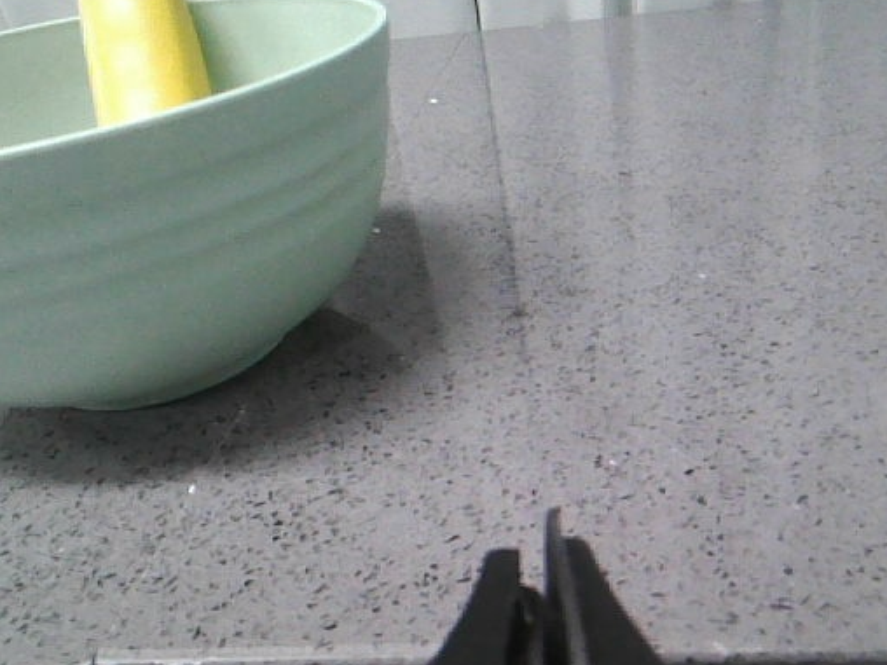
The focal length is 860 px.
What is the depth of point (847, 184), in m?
0.367
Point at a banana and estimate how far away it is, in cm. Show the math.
Location: (138, 51)
Edges: (86, 54), (197, 31)
Apparent span = sqrt((197 - 86)^2 + (54 - 31)^2) = 113 px
True span ≈ 4.0 cm
Depth = focal length * true span / apparent span = 860 * 4.0 / 113 = 30.4 cm
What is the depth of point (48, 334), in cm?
21.6
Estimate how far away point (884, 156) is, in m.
0.388
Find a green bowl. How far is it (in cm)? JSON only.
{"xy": [165, 222], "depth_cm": 20.7}
